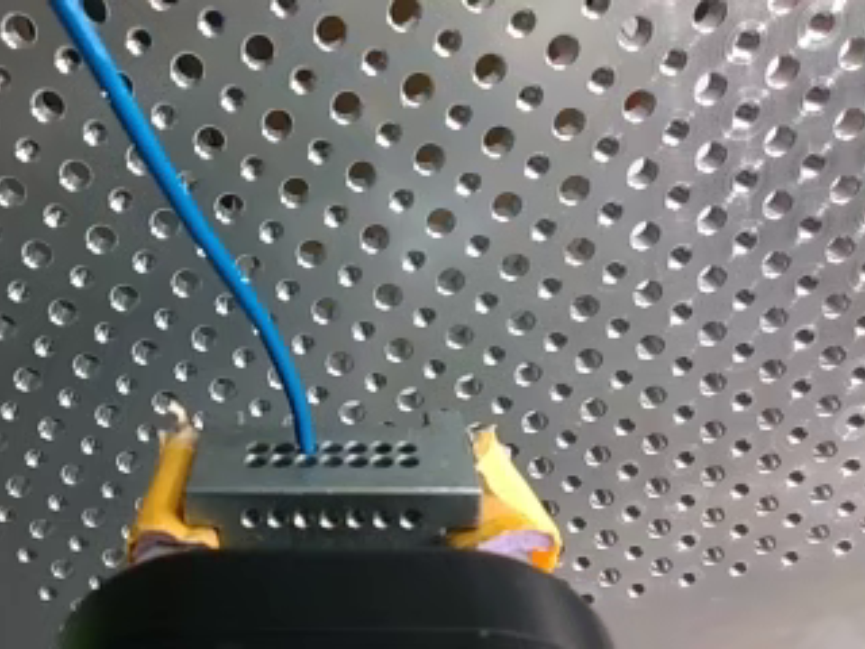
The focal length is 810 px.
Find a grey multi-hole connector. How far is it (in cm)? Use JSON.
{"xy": [385, 490], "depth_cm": 11.1}
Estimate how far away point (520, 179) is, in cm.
24.1
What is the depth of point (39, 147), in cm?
23.1
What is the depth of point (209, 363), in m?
0.266
